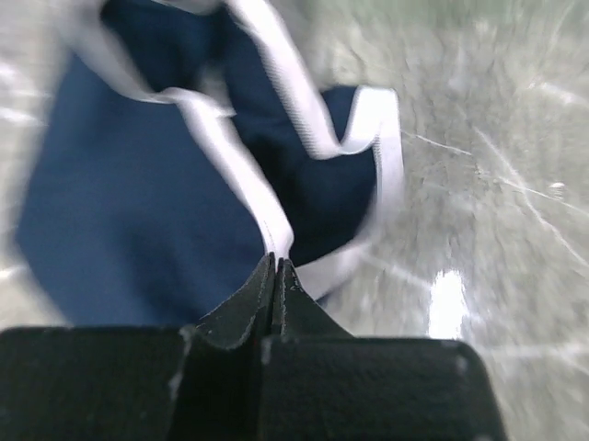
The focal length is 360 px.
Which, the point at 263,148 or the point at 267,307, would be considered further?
the point at 263,148

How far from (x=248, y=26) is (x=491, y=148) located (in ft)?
0.497

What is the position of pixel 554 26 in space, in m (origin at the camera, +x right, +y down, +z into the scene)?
(0.139, -0.105, 0.190)

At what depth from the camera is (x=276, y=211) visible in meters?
0.196

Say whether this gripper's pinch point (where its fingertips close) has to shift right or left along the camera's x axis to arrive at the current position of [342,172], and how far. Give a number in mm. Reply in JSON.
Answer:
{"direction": "right", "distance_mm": 34}

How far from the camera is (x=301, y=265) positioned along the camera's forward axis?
0.678 ft

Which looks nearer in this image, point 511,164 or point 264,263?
point 264,263

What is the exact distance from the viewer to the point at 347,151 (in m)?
0.202

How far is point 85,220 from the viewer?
0.722 feet

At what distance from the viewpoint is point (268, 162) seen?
20.6 cm

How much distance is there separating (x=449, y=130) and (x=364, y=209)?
0.211 feet

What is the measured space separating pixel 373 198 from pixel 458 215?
4.8cm

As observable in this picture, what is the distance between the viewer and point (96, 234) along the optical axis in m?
0.219

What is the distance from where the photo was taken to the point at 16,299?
0.253 metres

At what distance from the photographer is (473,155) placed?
0.199 metres

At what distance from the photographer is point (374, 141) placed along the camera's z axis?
20.1 cm

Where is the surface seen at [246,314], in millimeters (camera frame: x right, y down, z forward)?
(-11, 22, 87)

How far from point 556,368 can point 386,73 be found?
0.190m

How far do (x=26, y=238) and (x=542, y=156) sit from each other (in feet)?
1.031

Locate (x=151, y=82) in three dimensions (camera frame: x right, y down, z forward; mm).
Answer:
(-86, -85, 216)

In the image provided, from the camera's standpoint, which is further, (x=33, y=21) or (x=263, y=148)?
(x=33, y=21)

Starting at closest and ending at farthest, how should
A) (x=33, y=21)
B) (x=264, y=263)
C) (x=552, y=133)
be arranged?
(x=264, y=263) → (x=552, y=133) → (x=33, y=21)

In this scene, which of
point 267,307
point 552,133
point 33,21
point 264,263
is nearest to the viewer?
point 267,307

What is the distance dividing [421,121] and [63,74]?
22.3 centimetres

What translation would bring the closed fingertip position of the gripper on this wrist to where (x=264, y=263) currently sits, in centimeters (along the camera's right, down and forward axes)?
(-0.5, -0.2, -1.3)

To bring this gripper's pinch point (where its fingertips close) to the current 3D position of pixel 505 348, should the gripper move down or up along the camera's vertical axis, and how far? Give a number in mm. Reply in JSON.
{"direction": "down", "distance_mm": 53}

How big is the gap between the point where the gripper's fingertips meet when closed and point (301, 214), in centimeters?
6.1
